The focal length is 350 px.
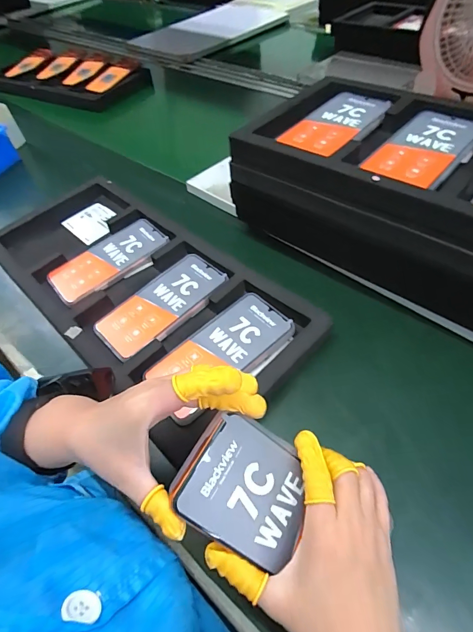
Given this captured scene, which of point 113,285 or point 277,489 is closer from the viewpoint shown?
point 277,489

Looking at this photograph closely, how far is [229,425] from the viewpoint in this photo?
0.793 feet

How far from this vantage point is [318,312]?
0.394m

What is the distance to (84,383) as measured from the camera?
1.034 feet

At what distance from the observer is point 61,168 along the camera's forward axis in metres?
0.739

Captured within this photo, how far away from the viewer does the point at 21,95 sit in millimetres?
967

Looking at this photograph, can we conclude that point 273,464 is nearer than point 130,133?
Yes

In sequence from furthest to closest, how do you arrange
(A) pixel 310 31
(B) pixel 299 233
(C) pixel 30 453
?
(A) pixel 310 31
(B) pixel 299 233
(C) pixel 30 453

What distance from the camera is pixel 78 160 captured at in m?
0.742

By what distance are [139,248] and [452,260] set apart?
38.5 cm

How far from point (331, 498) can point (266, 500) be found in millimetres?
43

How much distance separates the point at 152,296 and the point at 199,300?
0.063 metres

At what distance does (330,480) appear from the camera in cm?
23.5

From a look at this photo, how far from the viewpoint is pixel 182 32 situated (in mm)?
1204

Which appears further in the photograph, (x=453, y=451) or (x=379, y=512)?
(x=453, y=451)

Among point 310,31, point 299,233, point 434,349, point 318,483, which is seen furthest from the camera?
point 310,31

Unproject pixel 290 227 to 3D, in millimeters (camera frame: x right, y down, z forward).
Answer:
(69, -113, 455)

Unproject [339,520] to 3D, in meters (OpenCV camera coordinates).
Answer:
(0.065, 0.129, 0.222)

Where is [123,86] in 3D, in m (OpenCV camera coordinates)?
(-0.298, -0.604, 0.946)

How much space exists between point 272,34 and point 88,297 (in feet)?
4.022

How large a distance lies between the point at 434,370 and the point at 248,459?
0.251 m

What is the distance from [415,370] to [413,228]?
0.498 ft

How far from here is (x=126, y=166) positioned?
701 millimetres
